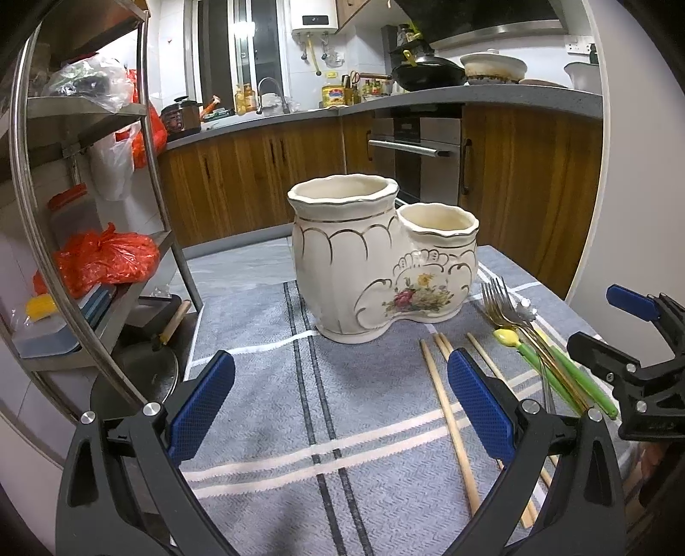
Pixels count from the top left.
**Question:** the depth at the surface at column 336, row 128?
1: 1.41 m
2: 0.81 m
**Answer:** 1

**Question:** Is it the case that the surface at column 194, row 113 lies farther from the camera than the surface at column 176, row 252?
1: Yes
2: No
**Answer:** 1

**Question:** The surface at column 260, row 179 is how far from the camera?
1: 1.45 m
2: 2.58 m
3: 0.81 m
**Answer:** 1

